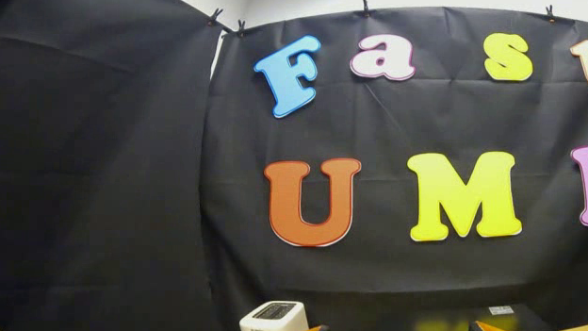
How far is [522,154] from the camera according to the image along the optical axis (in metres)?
0.705

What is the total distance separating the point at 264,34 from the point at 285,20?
0.153 meters

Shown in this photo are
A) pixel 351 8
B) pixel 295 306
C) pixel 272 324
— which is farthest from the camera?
pixel 351 8

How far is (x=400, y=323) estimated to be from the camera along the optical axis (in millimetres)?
465

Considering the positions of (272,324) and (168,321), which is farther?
(168,321)

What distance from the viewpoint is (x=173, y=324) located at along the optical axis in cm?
76.0

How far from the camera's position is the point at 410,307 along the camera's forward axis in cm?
68.3

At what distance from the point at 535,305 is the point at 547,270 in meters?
0.125

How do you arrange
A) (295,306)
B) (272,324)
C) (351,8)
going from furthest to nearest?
(351,8), (295,306), (272,324)

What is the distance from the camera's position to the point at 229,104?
1.076m

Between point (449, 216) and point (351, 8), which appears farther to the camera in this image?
point (351, 8)

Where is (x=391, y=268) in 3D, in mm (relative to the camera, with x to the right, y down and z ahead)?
(254, 318, 742)

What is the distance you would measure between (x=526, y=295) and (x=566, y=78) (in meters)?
0.850

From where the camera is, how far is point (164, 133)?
0.908 metres

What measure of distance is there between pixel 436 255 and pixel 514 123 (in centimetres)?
54.0

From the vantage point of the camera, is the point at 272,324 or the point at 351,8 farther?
the point at 351,8

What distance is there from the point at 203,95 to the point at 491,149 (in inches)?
39.21

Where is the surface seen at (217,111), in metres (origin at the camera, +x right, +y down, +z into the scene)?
(-0.291, -0.220, 1.066)

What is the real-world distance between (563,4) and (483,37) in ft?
2.107

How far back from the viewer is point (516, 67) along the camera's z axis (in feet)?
2.594

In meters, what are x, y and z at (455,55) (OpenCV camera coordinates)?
(0.529, -0.469, 0.896)

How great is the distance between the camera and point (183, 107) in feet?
3.212

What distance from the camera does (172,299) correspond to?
0.791 meters
